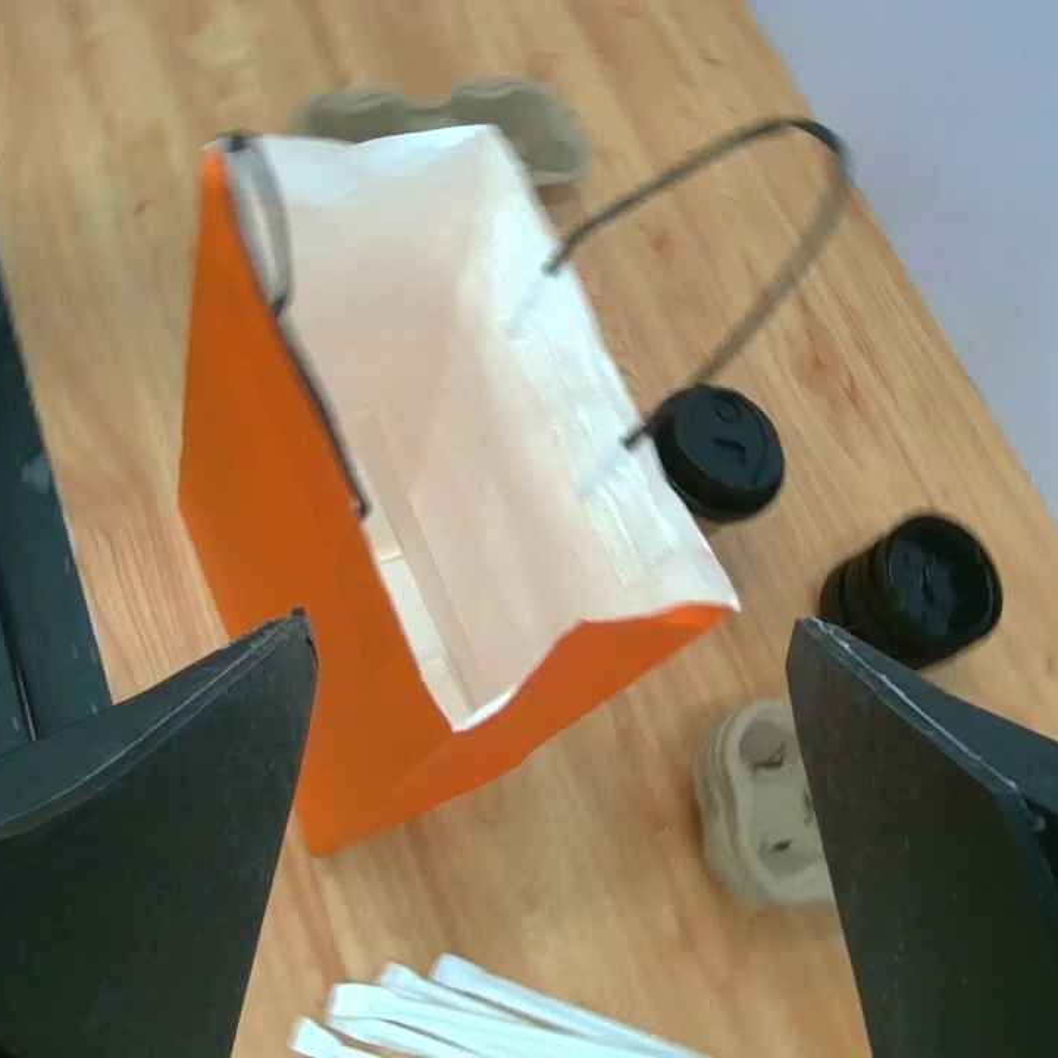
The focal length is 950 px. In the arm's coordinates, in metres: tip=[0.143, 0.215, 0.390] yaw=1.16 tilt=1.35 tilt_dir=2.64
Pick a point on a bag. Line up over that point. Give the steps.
Bag: at (423, 529)
Going straight down, the gripper lands at: (263, 870)
Error right in the image ≈ 0.056 m
Error up in the image ≈ 0.172 m
Image right, in the arm's axes = (cos(yaw), sin(yaw)) = (cos(1.16), sin(1.16)) = (0.399, 0.917)
Image up, in the arm's axes = (-sin(yaw), cos(yaw)) = (-0.917, 0.399)
Move = error right × image right + error up × image up = 0.056 × (0.399, 0.917) + 0.172 × (-0.917, 0.399) = (-0.135, 0.120) m
Goal = tip + move = (0.143, 0.215) + (-0.135, 0.120) = (0.008, 0.335) m
Length of the move = √((-0.135)² + 0.120²) = 0.181 m
Lined up to begin with (within 0.02 m)? 0.181 ≥ 0.02, so no
